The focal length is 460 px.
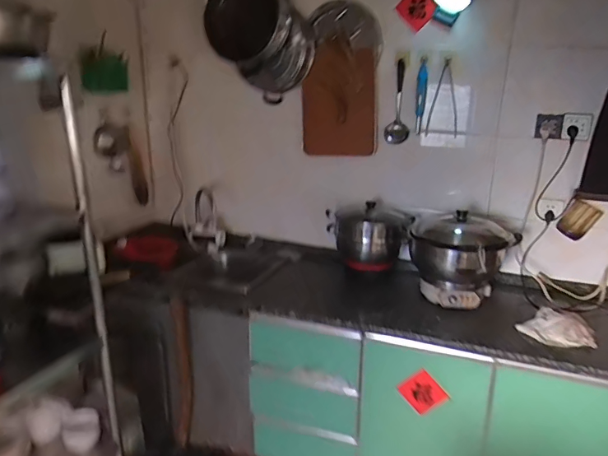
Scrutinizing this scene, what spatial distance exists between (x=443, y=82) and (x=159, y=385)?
1.649 m

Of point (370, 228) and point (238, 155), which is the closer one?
point (370, 228)

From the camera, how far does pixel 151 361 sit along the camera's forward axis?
187.3 centimetres

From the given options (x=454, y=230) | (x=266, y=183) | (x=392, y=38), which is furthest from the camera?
(x=266, y=183)

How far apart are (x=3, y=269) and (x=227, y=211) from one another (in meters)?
0.947

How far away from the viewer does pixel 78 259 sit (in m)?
1.677

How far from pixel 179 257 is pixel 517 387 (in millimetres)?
1603

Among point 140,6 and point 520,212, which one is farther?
point 140,6

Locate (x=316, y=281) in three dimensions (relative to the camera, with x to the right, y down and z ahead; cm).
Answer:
(5.6, 23.2, 201.8)

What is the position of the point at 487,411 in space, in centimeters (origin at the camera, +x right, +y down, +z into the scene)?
(58.6, 58.7, 144.3)

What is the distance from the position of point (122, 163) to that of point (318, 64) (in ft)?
3.248

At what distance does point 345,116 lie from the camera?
184.6cm

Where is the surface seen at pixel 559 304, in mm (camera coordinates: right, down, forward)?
(891, 265, 1560)

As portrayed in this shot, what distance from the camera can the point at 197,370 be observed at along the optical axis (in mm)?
1852

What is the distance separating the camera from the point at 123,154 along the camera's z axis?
83.83 inches

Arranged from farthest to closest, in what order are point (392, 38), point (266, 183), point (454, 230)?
point (266, 183) > point (392, 38) > point (454, 230)

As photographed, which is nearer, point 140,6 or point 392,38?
point 392,38

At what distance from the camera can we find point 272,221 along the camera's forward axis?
84.63 inches

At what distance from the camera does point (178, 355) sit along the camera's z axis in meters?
1.850

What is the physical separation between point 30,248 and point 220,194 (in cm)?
84.7

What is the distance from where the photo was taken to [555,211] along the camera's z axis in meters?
1.683

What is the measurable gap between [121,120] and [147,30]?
0.459 meters

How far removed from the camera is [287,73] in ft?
6.115
